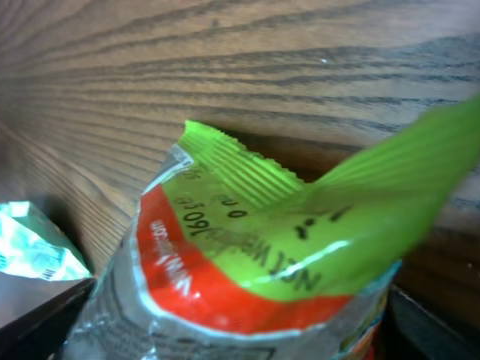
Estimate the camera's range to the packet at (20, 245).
approx. 23.1 cm

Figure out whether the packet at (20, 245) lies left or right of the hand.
left

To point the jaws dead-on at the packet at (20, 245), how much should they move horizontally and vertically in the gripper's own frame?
left 15.8 cm / down 6.9 cm

